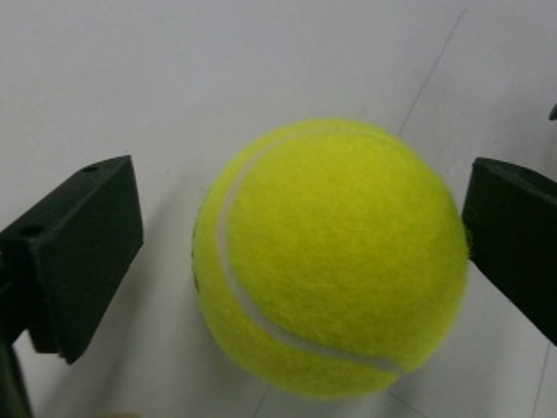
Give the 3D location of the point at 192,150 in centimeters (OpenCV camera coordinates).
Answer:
(-3.0, -2.0, 13.1)

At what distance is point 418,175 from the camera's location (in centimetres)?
7.6

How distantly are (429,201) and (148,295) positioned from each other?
0.273 feet

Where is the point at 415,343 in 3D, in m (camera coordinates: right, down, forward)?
(0.026, 0.026, 0.072)

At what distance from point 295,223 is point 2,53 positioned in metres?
0.120

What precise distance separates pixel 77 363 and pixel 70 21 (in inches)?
4.49

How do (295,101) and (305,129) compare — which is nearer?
(305,129)

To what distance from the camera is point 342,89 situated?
0.159m

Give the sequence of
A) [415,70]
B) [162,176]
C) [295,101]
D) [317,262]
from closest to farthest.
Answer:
1. [317,262]
2. [162,176]
3. [295,101]
4. [415,70]

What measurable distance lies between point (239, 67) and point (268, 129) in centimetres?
2.9

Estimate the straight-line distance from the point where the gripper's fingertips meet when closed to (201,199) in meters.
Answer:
0.036

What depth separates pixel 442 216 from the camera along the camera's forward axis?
7.5 centimetres

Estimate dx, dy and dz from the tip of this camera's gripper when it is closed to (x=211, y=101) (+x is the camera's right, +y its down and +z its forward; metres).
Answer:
(-0.029, -0.035, 0.031)

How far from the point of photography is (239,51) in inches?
5.90

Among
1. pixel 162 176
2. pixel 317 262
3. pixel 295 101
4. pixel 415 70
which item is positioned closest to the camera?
pixel 317 262

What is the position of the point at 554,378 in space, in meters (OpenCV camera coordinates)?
(0.107, 0.066, 0.145)

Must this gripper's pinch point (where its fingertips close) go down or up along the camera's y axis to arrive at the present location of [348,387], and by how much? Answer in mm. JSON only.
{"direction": "down", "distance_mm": 40}

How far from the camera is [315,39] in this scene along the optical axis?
0.537 feet

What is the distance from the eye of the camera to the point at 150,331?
11.0 centimetres

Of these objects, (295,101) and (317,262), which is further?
(295,101)

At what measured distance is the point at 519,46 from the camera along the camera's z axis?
204 millimetres

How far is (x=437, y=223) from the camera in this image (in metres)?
0.073

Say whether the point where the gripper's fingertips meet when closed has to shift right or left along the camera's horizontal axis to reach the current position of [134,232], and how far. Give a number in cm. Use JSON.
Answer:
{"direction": "left", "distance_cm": 3.9}

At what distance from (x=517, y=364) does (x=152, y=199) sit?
0.147 m

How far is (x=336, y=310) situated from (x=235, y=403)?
0.064m

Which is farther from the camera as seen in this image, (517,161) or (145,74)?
(517,161)

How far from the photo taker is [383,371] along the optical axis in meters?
0.073
